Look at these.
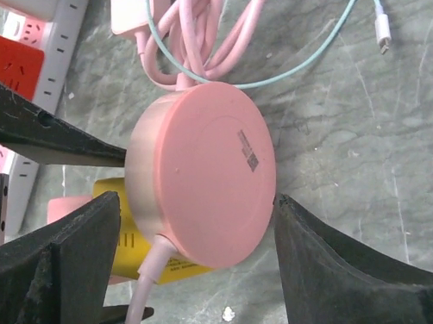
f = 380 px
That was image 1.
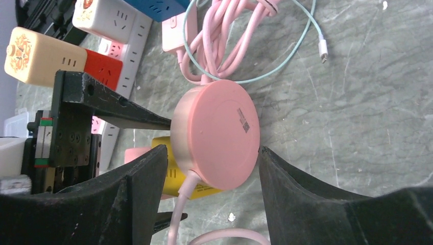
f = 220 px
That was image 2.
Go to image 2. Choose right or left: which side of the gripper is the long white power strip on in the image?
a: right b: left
b
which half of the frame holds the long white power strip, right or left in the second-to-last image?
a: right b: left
b
